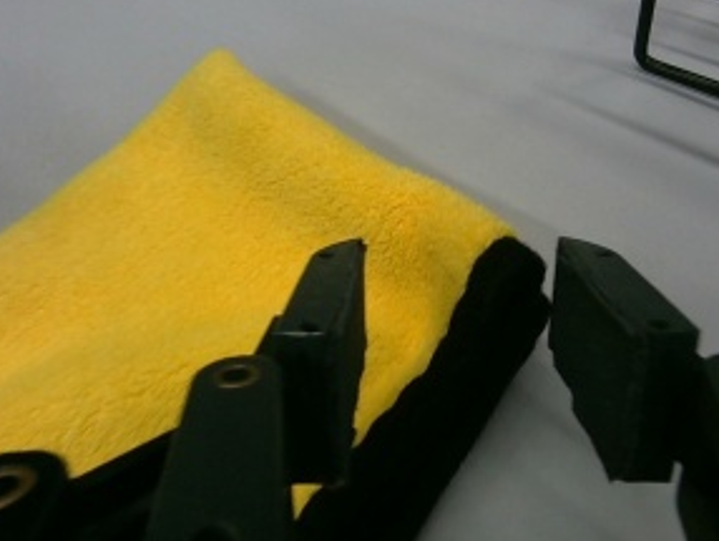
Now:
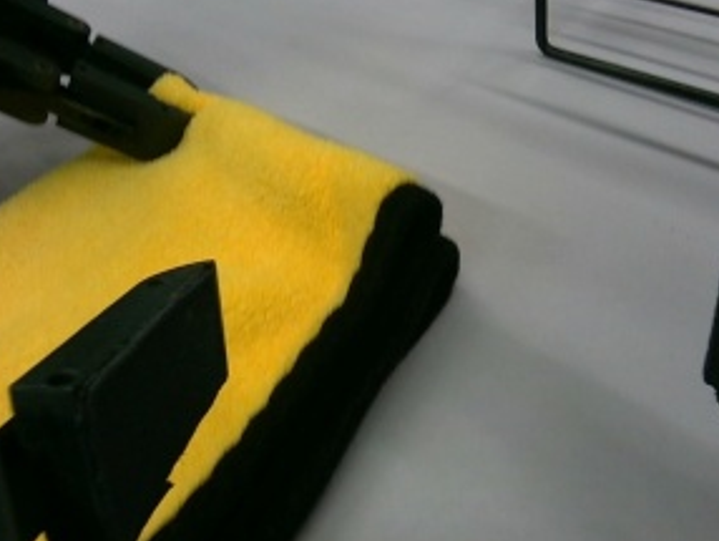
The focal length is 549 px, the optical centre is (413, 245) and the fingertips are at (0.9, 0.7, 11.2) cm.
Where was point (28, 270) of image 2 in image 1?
[62, 291]
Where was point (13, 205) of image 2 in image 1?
[45, 212]
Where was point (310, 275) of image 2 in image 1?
[386, 328]
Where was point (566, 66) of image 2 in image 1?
[668, 83]
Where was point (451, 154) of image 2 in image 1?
[531, 179]
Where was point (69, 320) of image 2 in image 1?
[107, 361]
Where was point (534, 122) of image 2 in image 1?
[626, 145]
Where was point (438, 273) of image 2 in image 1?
[523, 351]
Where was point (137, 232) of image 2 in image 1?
[185, 262]
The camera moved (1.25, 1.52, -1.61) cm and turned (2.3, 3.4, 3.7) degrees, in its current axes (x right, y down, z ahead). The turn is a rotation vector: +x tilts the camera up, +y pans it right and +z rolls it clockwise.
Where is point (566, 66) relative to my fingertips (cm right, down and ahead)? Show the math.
Same point in image 1: (668, 83)
Lens distortion: small
With the camera's turn undone = (668, 83) rotated by (-2.3, -3.4, -3.7) degrees = (617, 96)
Parallax in x = 617 - 566 = 51 px
Pixels from centre = 617 - 413 = 204 px
Depth = (focal length * move right - pixels from centre * move ahead) / parallax = (549 * 1.25 - 204 * (-1.61)) / 51 = (686.25 - (-328.44)) / 51 = 1014.69 / 51 = 19.9 cm
Right of the camera = (x - centre x) * depth / focal length = (566 - 413) * 19.9 / 549 = 5.5 cm
Down from the camera = (y - centre y) * depth / focal length = (66 - 245) * 19.9 / 549 = -6.5 cm
From the fingertips = (right, down, depth) - fingertips = (5.5, -6.5, 19.9) - (0.9, 0.7, 11.2) = (4.6, -7.2, 8.7) cm
Between the fingers? no
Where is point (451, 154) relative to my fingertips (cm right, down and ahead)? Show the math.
Same point in image 1: (531, 179)
Lens distortion: small
With the camera's turn undone = (531, 179) rotated by (-2.3, -3.4, -3.7) degrees = (493, 196)
Parallax in x = 493 - 451 = 42 px
Pixels from centre = 493 - 413 = 80 px
Depth = (focal length * move right - pixels from centre * move ahead) / parallax = (549 * 1.25 - 80 * (-1.61)) / 42 = (686.25 - (-128.8)) / 42 = 815.05 / 42 = 19.4 cm
Right of the camera = (x - centre x) * depth / focal length = (451 - 413) * 19.4 / 549 = 1.3 cm
Down from the camera = (y - centre y) * depth / focal length = (154 - 245) * 19.4 / 549 = -3.2 cm
From the fingertips = (right, down, depth) - fingertips = (1.3, -3.2, 19.4) - (0.9, 0.7, 11.2) = (0.4, -3.9, 8.2) cm
Between the fingers? no
